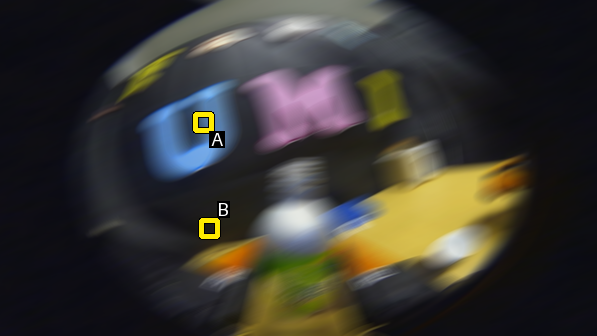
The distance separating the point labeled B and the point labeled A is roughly 16.1 inches.
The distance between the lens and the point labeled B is 16.4 inches.
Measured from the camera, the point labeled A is 15.3 inches away.
